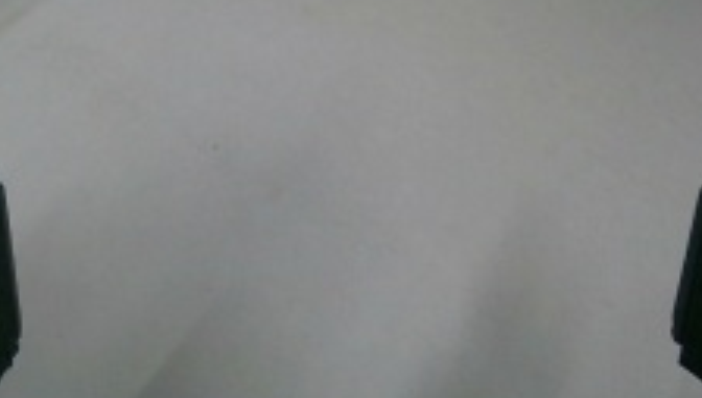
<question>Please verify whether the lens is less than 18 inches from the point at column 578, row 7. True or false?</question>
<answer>true</answer>
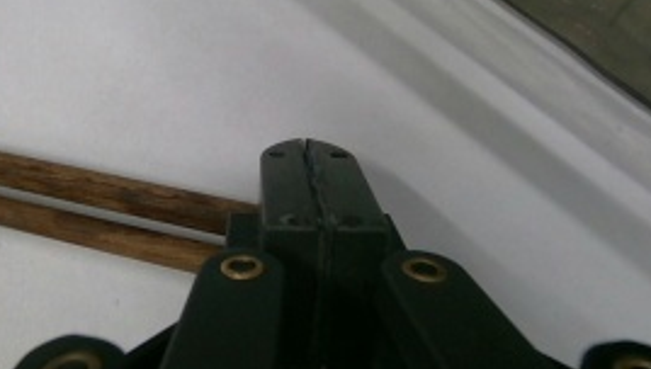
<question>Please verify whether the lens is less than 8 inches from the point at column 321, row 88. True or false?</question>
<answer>true</answer>
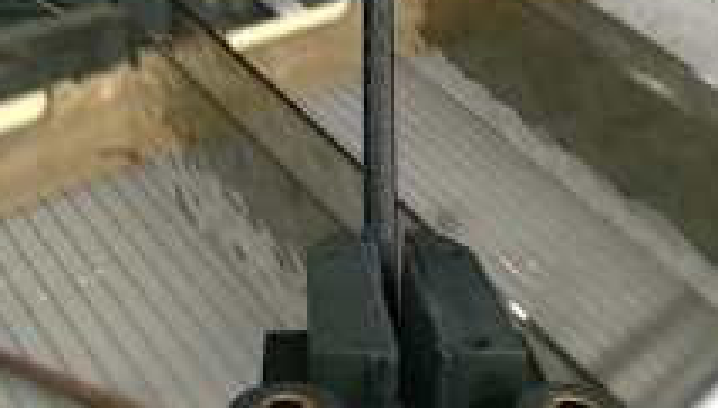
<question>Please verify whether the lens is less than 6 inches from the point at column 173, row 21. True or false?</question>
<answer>false</answer>
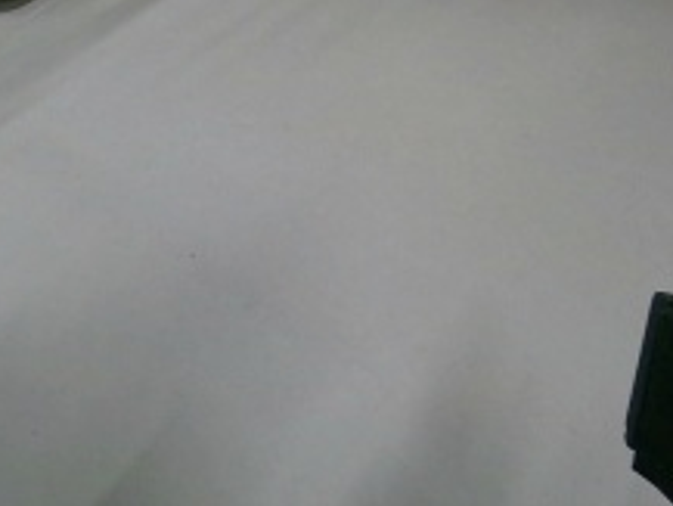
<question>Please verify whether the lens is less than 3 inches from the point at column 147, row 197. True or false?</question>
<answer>false</answer>
